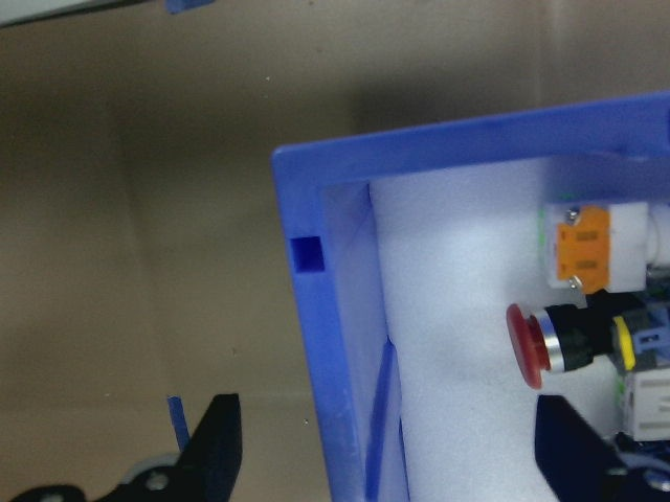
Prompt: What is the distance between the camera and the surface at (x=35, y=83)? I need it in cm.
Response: approximately 29 cm

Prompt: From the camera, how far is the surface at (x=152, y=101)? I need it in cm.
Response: approximately 28 cm

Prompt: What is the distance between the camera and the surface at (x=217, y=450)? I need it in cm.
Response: approximately 12 cm

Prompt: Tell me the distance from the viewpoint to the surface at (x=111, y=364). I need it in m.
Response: approximately 0.32 m

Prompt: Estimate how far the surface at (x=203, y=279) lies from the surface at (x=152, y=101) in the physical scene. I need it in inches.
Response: approximately 4 in

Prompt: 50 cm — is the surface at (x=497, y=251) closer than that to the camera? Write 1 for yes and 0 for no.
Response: 1

